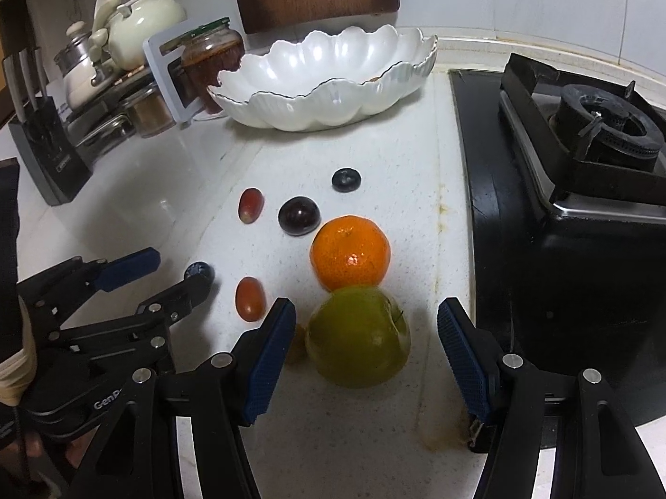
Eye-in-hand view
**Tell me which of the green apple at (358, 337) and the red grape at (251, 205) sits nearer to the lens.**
Should be the green apple.

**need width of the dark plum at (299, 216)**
I'd say 1.2 in.

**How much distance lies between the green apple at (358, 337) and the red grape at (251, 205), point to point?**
5.9 in or so.

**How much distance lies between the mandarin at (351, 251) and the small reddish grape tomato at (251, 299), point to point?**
They're about 2.7 in apart.

